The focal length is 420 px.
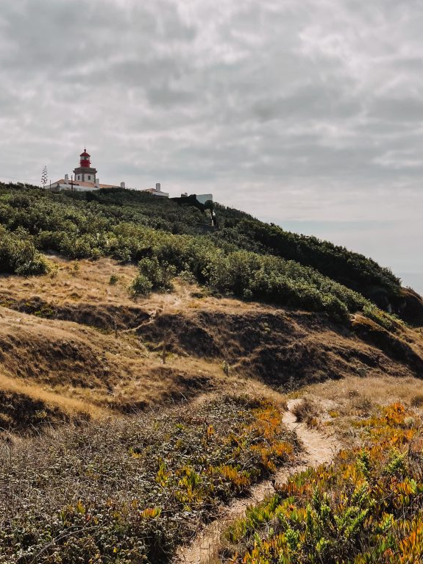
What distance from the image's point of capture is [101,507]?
19.8 feet

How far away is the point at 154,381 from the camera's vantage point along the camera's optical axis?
17.4 metres

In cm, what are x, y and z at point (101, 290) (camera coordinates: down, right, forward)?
(42, -625, 2348)

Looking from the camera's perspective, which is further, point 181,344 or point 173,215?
point 173,215

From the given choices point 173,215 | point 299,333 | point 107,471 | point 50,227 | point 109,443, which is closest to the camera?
point 107,471

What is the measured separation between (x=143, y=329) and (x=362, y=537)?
17147mm

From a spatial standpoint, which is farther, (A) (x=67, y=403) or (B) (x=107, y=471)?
(A) (x=67, y=403)

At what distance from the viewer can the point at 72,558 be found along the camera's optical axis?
5.22m

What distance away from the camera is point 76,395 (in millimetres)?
15043

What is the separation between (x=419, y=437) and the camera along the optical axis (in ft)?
27.7

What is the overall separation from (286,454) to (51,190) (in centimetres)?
5818

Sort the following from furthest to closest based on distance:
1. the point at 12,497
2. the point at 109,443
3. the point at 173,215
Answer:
the point at 173,215, the point at 109,443, the point at 12,497

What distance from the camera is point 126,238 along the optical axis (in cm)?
3109

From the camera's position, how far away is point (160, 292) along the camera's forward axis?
2545 cm

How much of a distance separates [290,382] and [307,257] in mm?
23254

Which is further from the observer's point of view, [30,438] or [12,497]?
[30,438]

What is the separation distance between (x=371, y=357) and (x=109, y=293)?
1560 cm

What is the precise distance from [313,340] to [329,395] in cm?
805

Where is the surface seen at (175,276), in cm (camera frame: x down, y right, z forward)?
(-45, -248, 2838)

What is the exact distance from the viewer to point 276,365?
72.5 feet

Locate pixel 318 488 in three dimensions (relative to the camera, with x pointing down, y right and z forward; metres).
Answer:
(3.07, 1.60, 6.54)

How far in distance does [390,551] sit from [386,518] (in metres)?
0.46

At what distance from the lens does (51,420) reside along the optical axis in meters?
12.4
